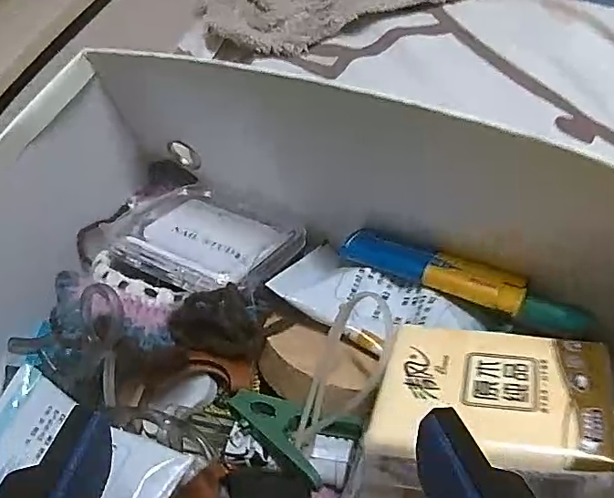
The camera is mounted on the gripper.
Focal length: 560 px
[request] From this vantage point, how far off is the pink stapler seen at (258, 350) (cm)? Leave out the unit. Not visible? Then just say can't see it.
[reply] can't see it
[request] Next, the distance between the point at (242, 448) and the point at (545, 162). Report lengths in cm. Leave out the unit.
[reply] 14.4
[request] How much distance separates the camera from the point at (22, 301) (cm)? Leave out the unit.
[reply] 25.2
[request] Point to a white container. Not visible? Then just say can't see it.
[reply] (445, 156)
